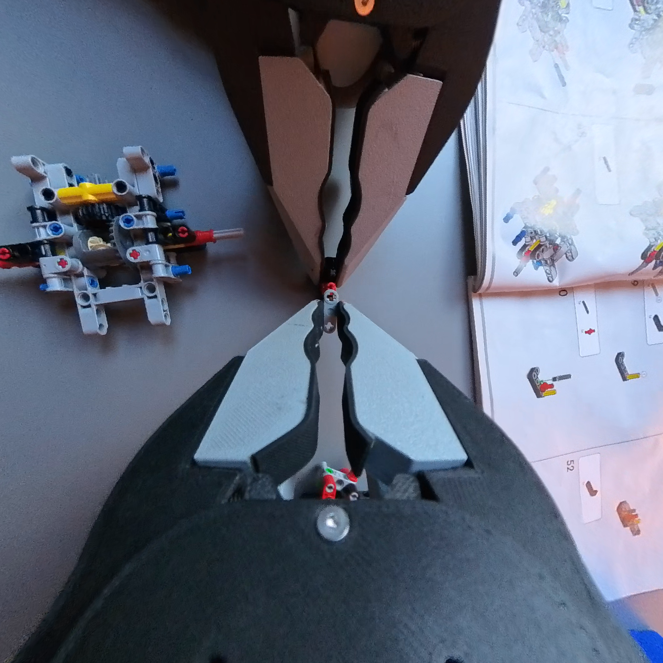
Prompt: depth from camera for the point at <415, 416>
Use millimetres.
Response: 75 mm

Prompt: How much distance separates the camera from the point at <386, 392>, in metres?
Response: 0.08 m

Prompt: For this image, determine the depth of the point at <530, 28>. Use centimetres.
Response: 18 cm

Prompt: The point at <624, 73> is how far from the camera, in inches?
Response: 7 in

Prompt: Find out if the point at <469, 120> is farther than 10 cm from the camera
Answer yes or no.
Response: Yes

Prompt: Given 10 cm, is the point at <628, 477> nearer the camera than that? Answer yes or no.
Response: No

